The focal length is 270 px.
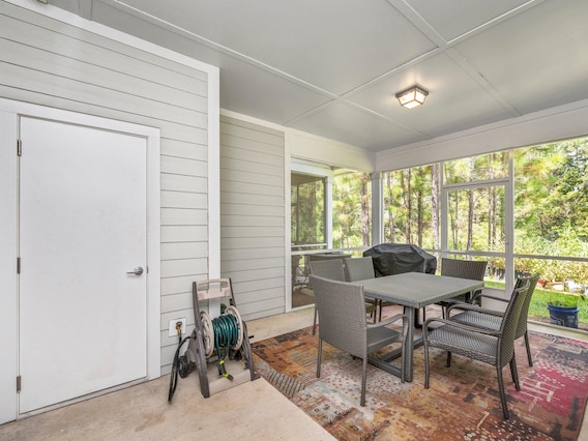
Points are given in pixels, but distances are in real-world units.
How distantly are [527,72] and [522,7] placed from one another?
1.11 metres

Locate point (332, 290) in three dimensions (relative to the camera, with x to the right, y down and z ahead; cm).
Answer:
(31, 56, 218)

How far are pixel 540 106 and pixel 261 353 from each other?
15.1 ft

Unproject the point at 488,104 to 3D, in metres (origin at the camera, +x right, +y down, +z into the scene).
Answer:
(2.49, -1.49, 3.47)

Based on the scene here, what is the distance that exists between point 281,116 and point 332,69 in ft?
4.37

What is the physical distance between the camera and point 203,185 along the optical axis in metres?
2.67

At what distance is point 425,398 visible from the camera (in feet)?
6.89

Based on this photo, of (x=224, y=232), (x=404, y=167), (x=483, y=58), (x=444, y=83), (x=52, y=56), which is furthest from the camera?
(x=404, y=167)

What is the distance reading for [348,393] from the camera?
216 centimetres

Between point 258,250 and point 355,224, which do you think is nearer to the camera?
point 258,250

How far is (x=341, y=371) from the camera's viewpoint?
2.52 m

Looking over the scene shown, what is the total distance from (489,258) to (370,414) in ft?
12.1

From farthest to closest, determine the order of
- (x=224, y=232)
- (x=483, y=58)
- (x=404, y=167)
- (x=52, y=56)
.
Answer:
(x=404, y=167) > (x=224, y=232) > (x=483, y=58) > (x=52, y=56)

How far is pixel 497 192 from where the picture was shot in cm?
429

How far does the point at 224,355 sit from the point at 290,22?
2.84 meters

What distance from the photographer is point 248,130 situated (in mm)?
3962

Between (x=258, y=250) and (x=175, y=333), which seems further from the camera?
(x=258, y=250)

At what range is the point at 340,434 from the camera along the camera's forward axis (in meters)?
1.73

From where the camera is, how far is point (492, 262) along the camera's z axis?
14.3 ft

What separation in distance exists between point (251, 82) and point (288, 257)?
99.4 inches

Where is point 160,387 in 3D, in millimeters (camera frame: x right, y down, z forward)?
(-1086, 1368, 2258)

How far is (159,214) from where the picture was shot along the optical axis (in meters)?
2.42

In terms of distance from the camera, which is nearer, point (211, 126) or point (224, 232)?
point (211, 126)
